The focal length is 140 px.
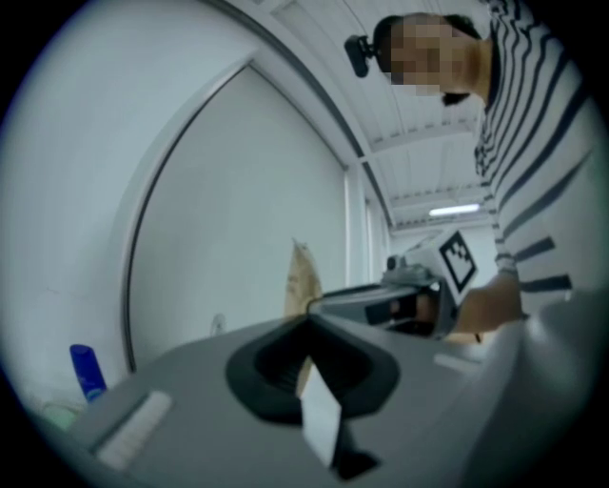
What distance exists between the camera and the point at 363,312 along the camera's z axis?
12.0 centimetres

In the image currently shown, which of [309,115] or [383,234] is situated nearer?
[309,115]

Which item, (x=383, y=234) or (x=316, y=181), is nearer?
(x=316, y=181)

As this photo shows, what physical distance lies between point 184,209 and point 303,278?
498mm

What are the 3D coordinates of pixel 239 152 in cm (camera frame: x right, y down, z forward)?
(-31.2, -43.7, 57.4)

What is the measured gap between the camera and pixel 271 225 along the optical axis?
0.702 m

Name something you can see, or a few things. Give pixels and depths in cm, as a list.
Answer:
- packet (302, 277): 14.5 cm

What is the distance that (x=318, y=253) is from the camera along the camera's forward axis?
3.359ft

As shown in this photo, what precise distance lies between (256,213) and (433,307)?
668 mm

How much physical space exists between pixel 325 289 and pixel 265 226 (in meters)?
0.678

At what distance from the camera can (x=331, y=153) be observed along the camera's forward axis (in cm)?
145.1

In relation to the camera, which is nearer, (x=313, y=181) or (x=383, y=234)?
(x=313, y=181)

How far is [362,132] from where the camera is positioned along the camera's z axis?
4.260 feet

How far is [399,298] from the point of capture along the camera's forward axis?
119mm

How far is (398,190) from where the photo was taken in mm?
2457

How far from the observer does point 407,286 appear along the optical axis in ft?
0.420

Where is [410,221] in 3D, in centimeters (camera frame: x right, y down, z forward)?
(304.1, -66.1, 358.0)

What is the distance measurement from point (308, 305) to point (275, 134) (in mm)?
1018
